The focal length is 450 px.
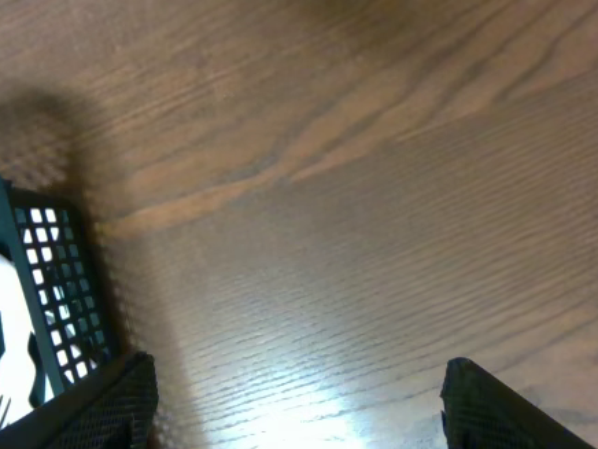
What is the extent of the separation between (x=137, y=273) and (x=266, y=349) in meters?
0.108

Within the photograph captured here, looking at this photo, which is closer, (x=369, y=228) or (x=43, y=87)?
(x=369, y=228)

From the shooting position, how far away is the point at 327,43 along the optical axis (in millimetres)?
298

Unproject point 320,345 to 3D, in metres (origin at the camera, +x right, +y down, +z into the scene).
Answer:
(0.015, 0.083, 0.307)

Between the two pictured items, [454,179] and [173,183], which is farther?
[173,183]

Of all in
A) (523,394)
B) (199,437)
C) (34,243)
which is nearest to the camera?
(34,243)

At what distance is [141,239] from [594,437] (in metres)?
0.332

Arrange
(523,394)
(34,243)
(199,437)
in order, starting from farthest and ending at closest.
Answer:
(199,437) → (523,394) → (34,243)

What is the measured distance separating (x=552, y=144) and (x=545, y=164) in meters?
0.013

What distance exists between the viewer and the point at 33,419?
6.2 cm

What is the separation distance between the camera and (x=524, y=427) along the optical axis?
64 millimetres

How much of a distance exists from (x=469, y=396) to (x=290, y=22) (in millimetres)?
278

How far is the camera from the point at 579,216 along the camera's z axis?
28.2 cm

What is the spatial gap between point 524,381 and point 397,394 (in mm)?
83

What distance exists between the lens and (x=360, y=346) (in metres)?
0.303

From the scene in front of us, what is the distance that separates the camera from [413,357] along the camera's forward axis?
0.981 feet

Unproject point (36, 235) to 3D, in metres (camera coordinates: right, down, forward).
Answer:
(-0.157, 0.007, 0.263)

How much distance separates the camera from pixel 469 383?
0.082 m

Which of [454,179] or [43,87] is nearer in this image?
[454,179]

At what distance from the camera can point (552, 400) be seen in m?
0.289

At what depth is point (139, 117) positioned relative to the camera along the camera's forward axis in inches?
12.45

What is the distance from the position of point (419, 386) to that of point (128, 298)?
214 mm

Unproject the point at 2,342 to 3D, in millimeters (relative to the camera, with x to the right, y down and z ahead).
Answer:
(-221, 88, 326)
